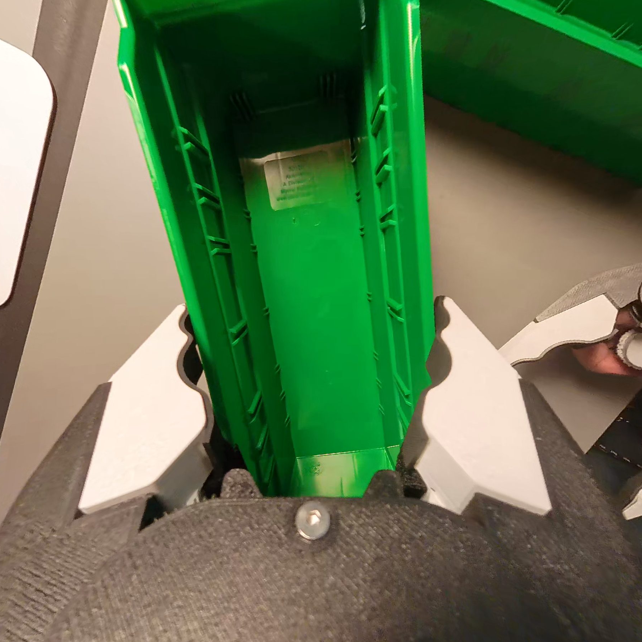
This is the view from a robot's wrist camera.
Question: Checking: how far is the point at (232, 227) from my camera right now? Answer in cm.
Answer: 15.9cm

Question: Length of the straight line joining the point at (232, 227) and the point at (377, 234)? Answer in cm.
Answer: 8.0cm

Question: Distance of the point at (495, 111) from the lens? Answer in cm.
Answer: 22.2cm

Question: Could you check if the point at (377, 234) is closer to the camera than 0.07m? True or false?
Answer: false

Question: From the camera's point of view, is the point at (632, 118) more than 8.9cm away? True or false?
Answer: true

